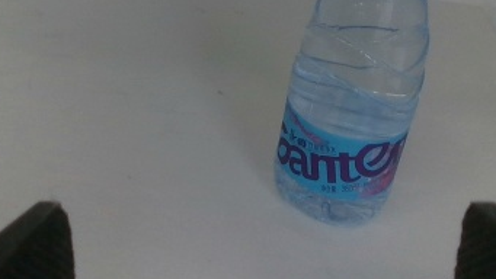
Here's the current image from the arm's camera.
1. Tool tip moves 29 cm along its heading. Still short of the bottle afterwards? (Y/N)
N
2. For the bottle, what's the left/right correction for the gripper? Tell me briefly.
Probably 5.1 cm right.
